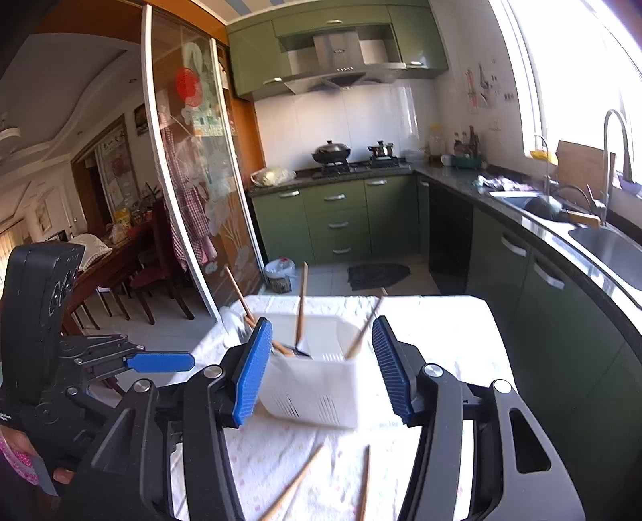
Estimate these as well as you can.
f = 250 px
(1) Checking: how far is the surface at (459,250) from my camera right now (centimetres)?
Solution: 107.9 centimetres.
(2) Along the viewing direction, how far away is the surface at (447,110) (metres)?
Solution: 1.651 metres.
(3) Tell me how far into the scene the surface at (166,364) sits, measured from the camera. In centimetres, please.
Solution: 16.7 centimetres.
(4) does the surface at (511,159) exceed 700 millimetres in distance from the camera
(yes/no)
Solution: Yes.
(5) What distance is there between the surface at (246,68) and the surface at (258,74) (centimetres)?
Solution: 12.9 centimetres.
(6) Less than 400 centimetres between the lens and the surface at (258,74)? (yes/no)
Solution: Yes.
